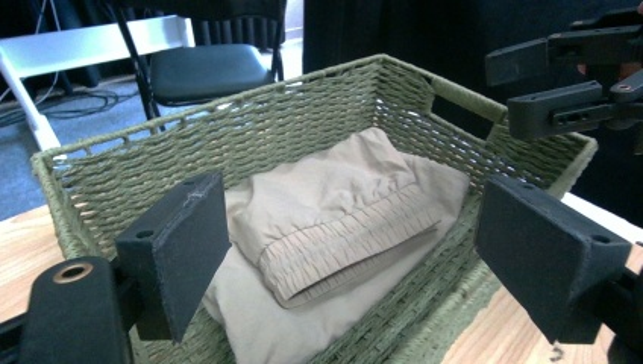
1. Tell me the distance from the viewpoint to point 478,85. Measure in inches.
I'd estimate 46.6 in.
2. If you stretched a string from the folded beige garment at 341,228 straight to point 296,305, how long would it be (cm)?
Best guess: 7.8 cm.
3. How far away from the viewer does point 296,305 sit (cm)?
Around 26.7 cm.
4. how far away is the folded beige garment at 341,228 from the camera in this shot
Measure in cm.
The camera is 30.2 cm from the folded beige garment at 341,228.
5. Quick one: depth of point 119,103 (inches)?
It's 67.0 in away.
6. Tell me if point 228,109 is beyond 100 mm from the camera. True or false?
true
